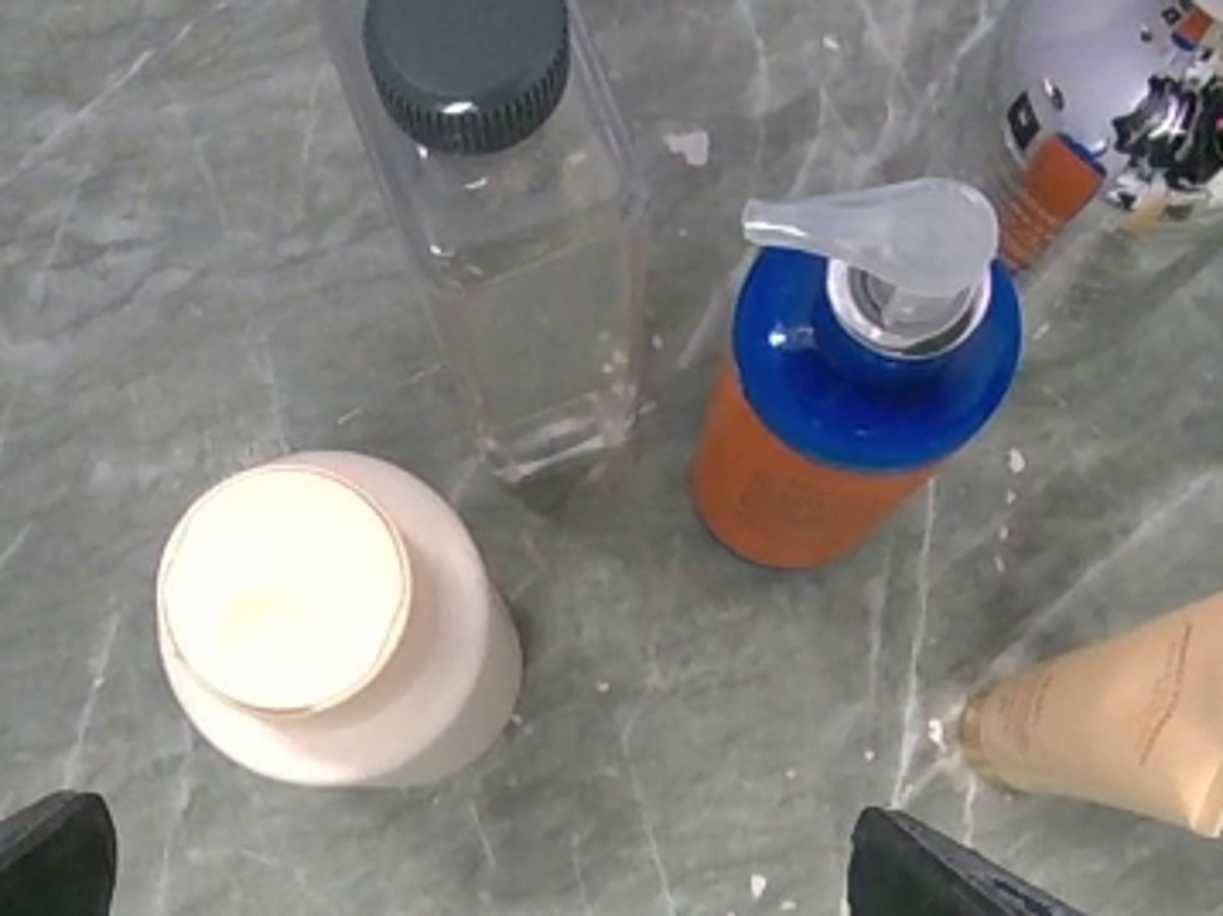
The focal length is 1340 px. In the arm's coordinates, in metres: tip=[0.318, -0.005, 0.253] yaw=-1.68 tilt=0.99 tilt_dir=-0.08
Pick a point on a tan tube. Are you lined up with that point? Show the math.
Tan tube: pixel (1135, 712)
Spot straight below the gripper: (555, 829)
Gap right in the picture ≈ 0.122 m
Gap up in the picture ≈ 0.022 m
Picture right, in the arm's axes = (cos(yaw), sin(yaw)) = (cos(-1.68), sin(-1.68)) = (-0.109, -0.994)
Picture up, in the arm's axes = (-sin(yaw), cos(yaw)) = (0.994, -0.109)
Move = gap right × picture right + gap up × picture up = 0.122 × (-0.109, -0.994) + 0.022 × (0.994, -0.109) = (0.009, -0.124) m
Goal = tip + move = (0.318, -0.005) + (0.009, -0.124) = (0.327, -0.129) m
Length of the move = √(0.009² + (-0.124)²) = 0.124 m
Lined up (within 0.02 m)? 0.124 ≥ 0.02, so no
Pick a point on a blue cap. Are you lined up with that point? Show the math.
Blue cap: pixel (848, 381)
Spot straight below the gripper: (555, 829)
Gap right in the picture ≈ 0.060 m
Gap up in the picture ≈ 0.084 m
Picture right, in the arm's axes = (cos(yaw), sin(yaw)) = (cos(-1.68), sin(-1.68)) = (-0.109, -0.994)
Picture up, in the arm's axes = (-sin(yaw), cos(yaw)) = (0.994, -0.109)
Move = gap right × picture right + gap up × picture up = 0.060 × (-0.109, -0.994) + 0.084 × (0.994, -0.109) = (0.077, -0.069) m
Goal = tip + move = (0.318, -0.005) + (0.077, -0.069) = (0.395, -0.074) m
Length of the move = √(0.077² + (-0.069)²) = 0.103 m
Lined up (within 0.02 m)? 0.103 ≥ 0.02, so no
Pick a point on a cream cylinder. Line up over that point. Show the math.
Cream cylinder: pixel (322, 627)
Spot straight below the gripper: (555, 829)
Gap right in the picture ≈ -0.037 m
Gap up in the picture ≈ 0.036 m
Picture right, in the arm's axes = (cos(yaw), sin(yaw)) = (cos(-1.68), sin(-1.68)) = (-0.109, -0.994)
Picture up, in the arm's axes = (-sin(yaw), cos(yaw)) = (0.994, -0.109)
Move = gap right × picture right + gap up × picture up = -0.037 × (-0.109, -0.994) + 0.036 × (0.994, -0.109) = (0.040, 0.033) m
Goal = tip + move = (0.318, -0.005) + (0.040, 0.033) = (0.358, 0.028) m
Length of the move = √(0.040² + 0.033²) = 0.052 m
Lined up already (within 0.02 m)? 0.052 ≥ 0.02, so no
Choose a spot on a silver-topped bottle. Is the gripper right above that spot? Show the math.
Silver-topped bottle: pixel (1176, 73)
Spot straight below the gripper: (555, 829)
Gap right in the picture ≈ 0.130 m
Gap up in the picture ≈ 0.149 m
Picture right, in the arm's axes = (cos(yaw), sin(yaw)) = (cos(-1.68), sin(-1.68)) = (-0.109, -0.994)
Picture up, in the arm's axes = (-sin(yaw), cos(yaw)) = (0.994, -0.109)
Move = gap right × picture right + gap up × picture up = 0.130 × (-0.109, -0.994) + 0.149 × (0.994, -0.109) = (0.134, -0.145) m
Goal = tip + move = (0.318, -0.005) + (0.134, -0.145) = (0.452, -0.150) m
Length of the move = √(0.134² + (-0.145)²) = 0.197 m
Lined up (within 0.02 m)? 0.197 ≥ 0.02, so no
